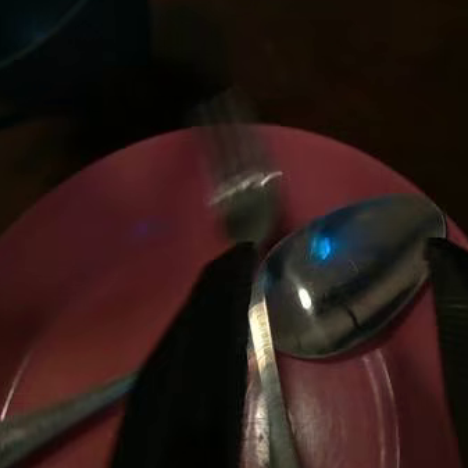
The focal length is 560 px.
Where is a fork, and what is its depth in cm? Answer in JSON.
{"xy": [270, 381], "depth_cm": 16.0}
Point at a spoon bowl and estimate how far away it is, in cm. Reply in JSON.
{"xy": [352, 271], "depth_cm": 16.2}
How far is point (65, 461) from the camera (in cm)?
18.5
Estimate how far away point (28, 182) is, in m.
0.278
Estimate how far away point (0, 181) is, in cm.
28.8
